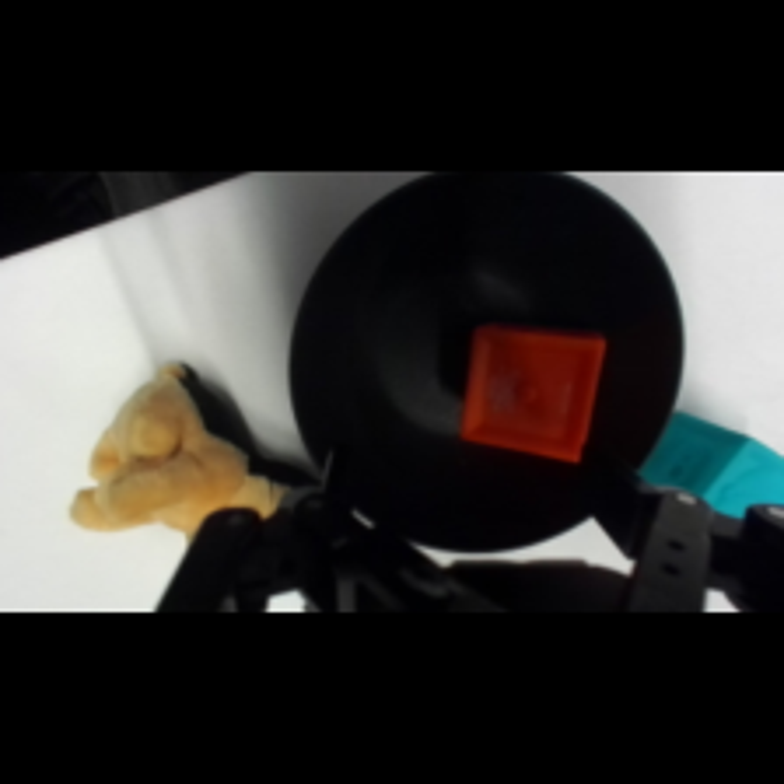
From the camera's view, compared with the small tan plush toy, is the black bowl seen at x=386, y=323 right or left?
Right.

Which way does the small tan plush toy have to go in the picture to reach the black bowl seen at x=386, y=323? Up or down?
Up.

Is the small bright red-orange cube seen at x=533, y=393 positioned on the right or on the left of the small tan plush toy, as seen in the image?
Right.

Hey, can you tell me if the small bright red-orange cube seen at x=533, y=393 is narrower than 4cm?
Nope.

